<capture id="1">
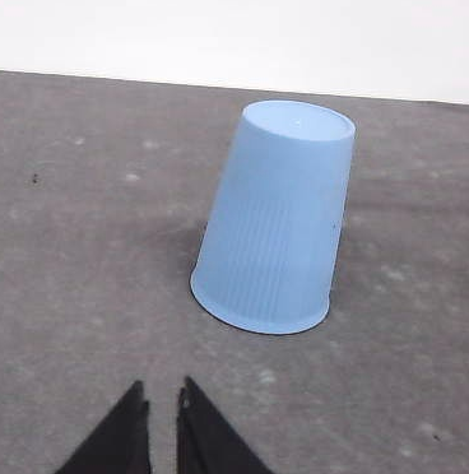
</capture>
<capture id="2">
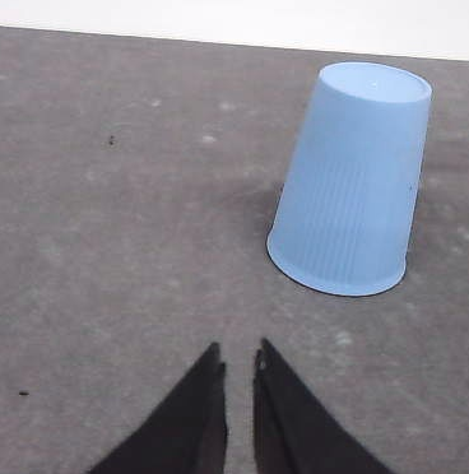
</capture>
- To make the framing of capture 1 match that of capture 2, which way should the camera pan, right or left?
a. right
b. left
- b
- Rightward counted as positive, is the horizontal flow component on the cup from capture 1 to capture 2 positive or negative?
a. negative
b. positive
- b
